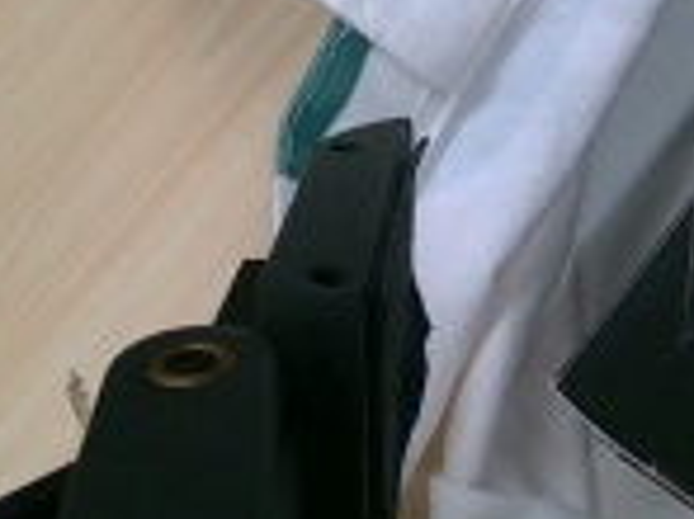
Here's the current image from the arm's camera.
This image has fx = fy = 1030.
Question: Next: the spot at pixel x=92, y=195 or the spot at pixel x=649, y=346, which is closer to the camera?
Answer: The spot at pixel x=649, y=346 is closest.

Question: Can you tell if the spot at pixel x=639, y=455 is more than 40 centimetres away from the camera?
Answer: no

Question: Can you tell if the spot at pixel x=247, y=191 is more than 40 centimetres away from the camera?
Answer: no

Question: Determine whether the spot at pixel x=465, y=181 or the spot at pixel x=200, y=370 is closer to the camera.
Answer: Should be the spot at pixel x=200, y=370.

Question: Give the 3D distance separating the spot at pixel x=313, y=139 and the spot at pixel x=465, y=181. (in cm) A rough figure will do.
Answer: 3 centimetres or so.

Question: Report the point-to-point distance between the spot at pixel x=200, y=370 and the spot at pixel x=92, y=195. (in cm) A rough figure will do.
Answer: Approximately 23 centimetres.

